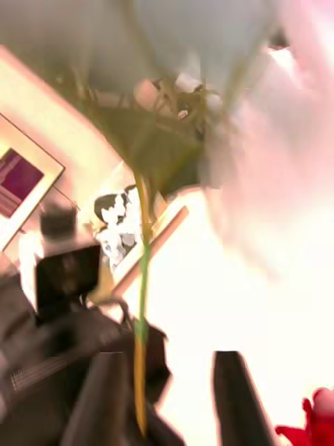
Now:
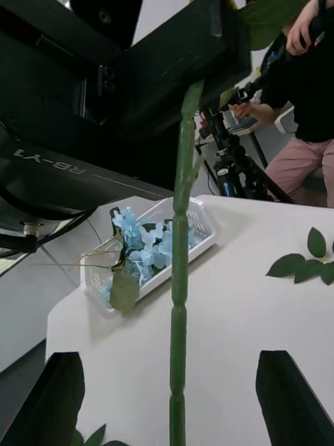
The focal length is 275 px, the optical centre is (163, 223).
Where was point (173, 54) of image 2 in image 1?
moved
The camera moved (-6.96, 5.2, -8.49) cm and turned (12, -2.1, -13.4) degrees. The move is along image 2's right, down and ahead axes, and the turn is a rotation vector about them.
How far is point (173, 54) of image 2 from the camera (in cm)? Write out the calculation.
In image 1: it moved, so can't triangulate
Depth ≈ 11.3 cm
